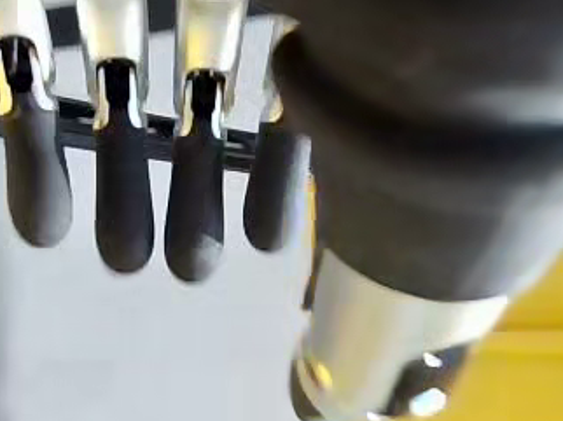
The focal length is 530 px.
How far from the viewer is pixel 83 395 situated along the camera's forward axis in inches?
25.84

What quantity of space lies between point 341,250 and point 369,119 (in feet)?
0.071

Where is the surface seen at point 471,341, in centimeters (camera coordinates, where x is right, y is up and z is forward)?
(2.8, -2.0, 8.6)

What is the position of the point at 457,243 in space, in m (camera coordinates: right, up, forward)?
(0.021, -0.004, 0.071)

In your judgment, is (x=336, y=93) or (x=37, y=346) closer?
(x=336, y=93)

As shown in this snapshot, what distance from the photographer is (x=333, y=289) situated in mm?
85

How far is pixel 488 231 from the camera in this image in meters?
0.069

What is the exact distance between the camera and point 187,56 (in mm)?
147

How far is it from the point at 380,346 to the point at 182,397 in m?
0.725

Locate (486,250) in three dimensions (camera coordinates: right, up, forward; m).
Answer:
(0.025, -0.005, 0.071)

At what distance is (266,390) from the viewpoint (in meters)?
0.847

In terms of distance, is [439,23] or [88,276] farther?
[88,276]

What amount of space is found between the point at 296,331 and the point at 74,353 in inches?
15.40

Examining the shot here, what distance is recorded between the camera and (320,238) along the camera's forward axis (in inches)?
3.25

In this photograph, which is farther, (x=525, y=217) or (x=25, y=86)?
(x=25, y=86)

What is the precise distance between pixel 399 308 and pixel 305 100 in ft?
0.112

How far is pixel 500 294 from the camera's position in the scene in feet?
0.254

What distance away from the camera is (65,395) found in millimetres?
643

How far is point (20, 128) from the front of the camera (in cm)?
12.7

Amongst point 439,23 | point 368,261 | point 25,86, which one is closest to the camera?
point 439,23

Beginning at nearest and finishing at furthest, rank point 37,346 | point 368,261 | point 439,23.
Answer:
point 439,23
point 368,261
point 37,346

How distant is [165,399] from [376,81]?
74.8 cm

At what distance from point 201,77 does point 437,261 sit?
97 millimetres
